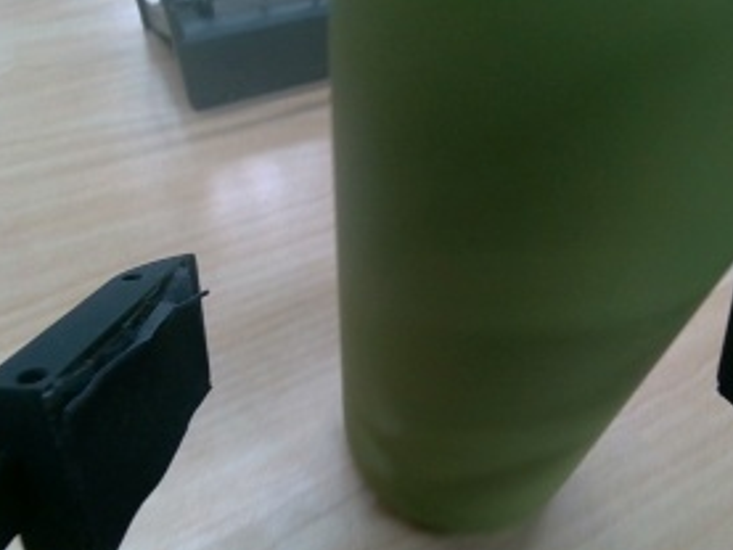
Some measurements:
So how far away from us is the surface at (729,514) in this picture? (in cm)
17.1

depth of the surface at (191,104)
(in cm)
29.7

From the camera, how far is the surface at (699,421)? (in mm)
192

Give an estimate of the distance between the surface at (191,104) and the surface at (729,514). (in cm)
28.7

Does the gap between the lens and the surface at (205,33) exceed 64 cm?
No

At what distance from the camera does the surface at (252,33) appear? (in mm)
287

